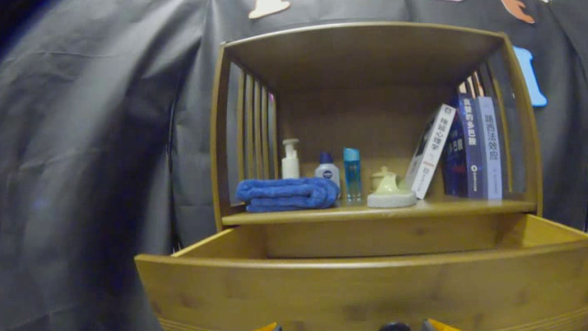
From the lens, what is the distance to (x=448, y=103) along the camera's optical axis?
56.0 cm

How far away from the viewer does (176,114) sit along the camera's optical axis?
88.1 centimetres

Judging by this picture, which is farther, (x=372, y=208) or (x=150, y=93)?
(x=150, y=93)

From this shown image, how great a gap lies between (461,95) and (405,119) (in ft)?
0.737

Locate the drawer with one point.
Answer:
(379, 300)

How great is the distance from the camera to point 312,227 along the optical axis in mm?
456

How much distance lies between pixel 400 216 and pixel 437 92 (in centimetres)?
56.2

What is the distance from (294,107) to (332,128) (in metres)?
0.138

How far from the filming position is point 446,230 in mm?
394

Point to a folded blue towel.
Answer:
[287,193]

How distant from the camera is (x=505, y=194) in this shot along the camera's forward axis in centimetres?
41.3

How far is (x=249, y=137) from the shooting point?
23.19 inches

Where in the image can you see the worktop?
(469, 207)

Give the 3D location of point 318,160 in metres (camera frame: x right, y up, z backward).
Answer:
(0.068, 0.018, -0.763)

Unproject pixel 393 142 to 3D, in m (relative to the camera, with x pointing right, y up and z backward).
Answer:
(0.272, 0.084, -0.720)

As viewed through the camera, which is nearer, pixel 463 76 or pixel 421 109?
pixel 463 76

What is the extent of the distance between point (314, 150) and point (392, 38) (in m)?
0.416

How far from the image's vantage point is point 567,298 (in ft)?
0.340

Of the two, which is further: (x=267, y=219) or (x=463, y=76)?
(x=463, y=76)

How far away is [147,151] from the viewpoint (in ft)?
2.583
